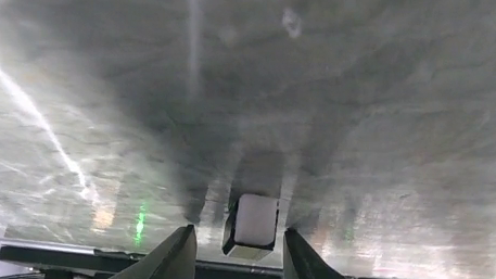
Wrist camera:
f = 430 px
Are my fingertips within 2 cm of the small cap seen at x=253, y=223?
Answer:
No
